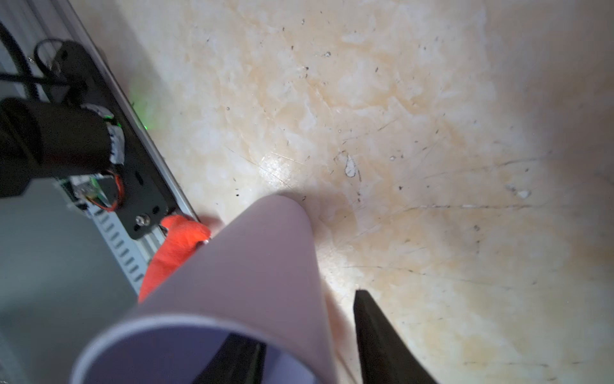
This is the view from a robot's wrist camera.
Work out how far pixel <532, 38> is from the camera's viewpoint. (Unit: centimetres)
13.5
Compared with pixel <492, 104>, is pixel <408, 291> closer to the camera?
nope
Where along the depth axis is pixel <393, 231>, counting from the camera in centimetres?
17.4
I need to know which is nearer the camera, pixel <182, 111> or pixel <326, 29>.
pixel <326, 29>
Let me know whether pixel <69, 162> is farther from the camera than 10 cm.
yep
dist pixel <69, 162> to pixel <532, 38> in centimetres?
35.3
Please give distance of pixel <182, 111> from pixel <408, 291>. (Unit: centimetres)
25.7
